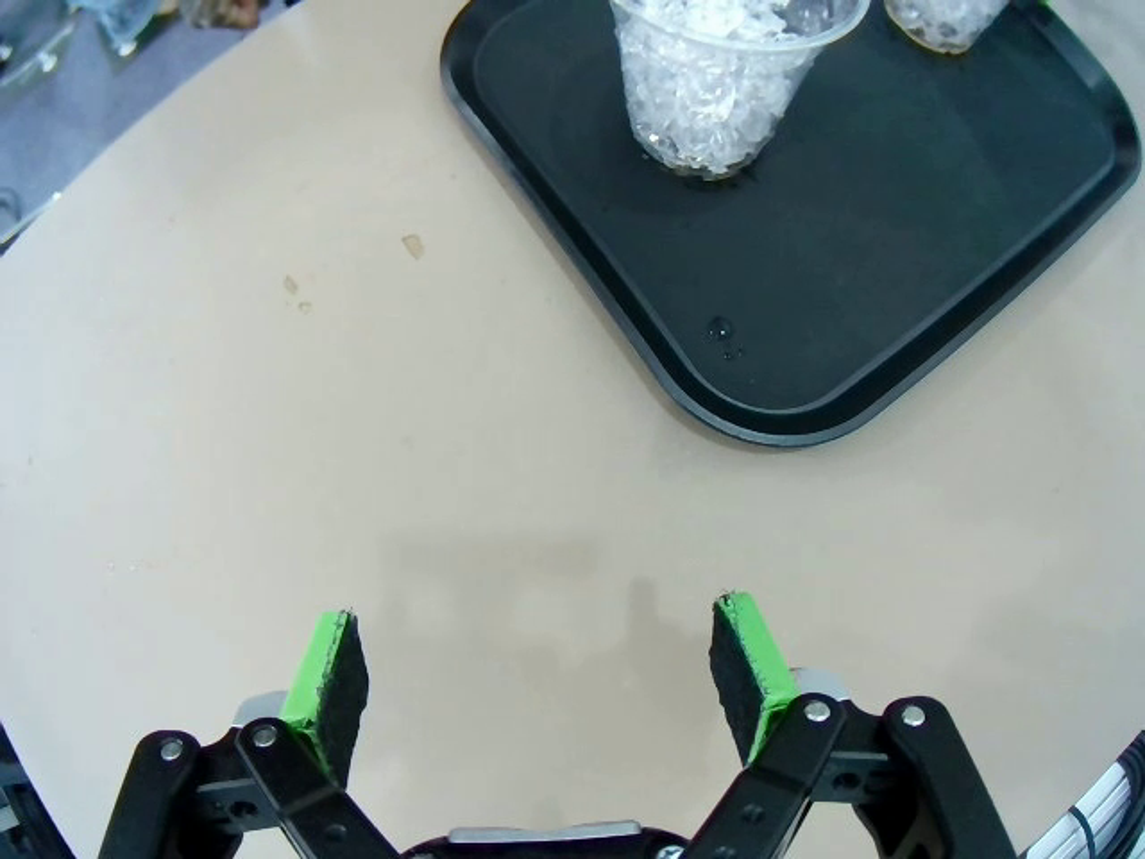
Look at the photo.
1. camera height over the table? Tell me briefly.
The lens's height over the table is 248 millimetres.
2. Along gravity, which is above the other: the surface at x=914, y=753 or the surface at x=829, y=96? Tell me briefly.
Of the surface at x=914, y=753 and the surface at x=829, y=96, the surface at x=914, y=753 is higher.
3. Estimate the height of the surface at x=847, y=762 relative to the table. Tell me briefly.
Relative to the table, the height of the surface at x=847, y=762 is 148 millimetres.
